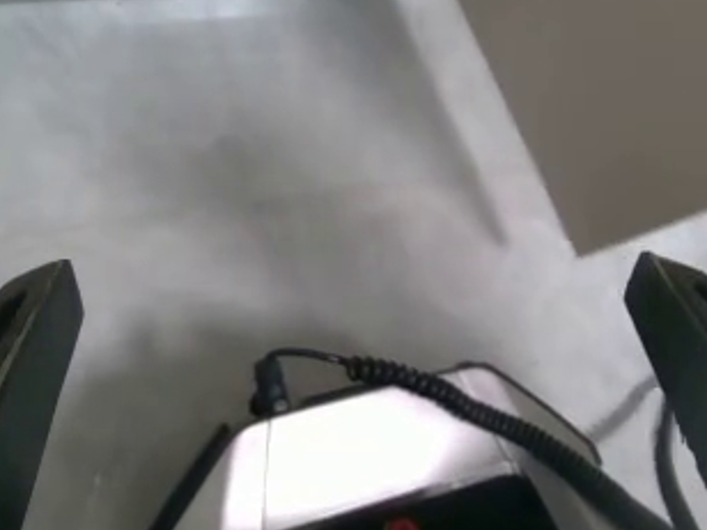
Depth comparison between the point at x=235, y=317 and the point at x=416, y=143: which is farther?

point at x=416, y=143

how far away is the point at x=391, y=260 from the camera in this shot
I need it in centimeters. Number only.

91.5

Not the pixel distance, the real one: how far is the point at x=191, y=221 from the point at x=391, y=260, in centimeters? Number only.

24.5

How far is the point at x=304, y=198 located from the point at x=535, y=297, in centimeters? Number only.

33.1

